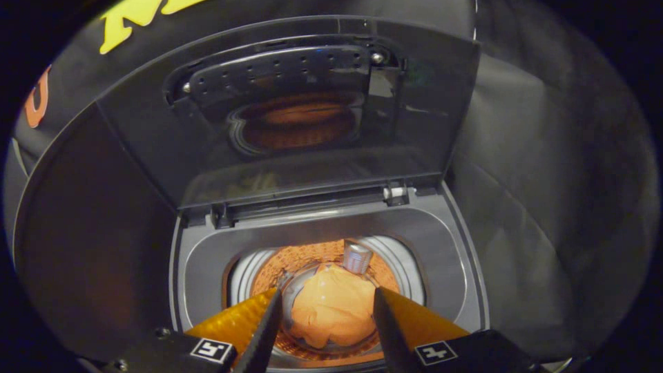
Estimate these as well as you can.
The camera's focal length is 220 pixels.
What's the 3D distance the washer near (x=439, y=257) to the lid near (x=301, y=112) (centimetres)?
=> 24.4 cm
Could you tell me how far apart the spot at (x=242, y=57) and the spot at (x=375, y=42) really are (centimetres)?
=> 10.0 cm
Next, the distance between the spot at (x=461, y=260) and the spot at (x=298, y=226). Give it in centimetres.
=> 21.1 cm
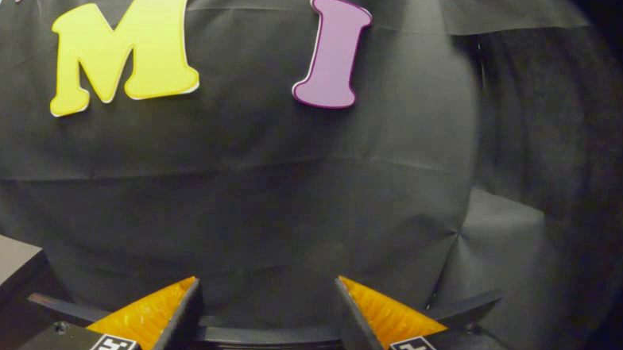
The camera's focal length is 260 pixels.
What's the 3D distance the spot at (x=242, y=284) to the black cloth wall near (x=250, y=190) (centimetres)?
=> 34.2 cm
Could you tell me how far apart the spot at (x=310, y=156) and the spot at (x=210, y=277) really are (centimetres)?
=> 46.3 cm
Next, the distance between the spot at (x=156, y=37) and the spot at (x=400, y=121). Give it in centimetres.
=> 53.9 cm
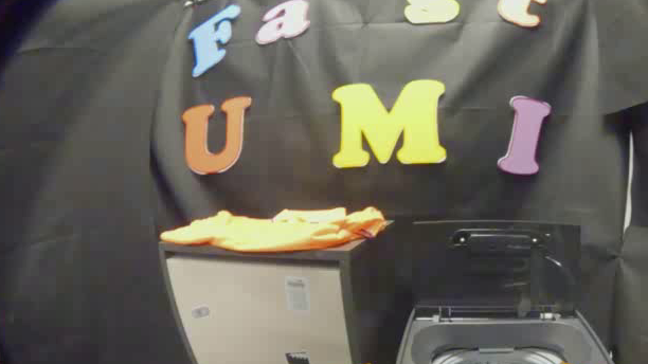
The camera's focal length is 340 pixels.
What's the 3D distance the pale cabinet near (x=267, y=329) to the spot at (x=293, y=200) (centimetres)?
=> 70.5 cm
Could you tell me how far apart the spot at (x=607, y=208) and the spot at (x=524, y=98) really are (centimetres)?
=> 50.4 cm
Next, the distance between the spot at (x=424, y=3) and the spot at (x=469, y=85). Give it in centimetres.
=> 42.9 cm
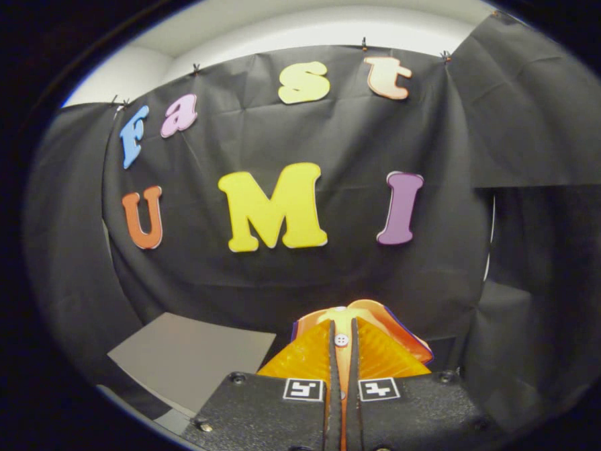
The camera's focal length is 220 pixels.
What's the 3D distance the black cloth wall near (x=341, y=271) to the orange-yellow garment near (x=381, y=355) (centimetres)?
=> 68.7 cm
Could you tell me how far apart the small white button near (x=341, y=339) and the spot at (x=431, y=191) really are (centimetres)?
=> 72.4 cm
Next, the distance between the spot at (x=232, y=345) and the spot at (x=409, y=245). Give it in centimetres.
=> 68.2 cm
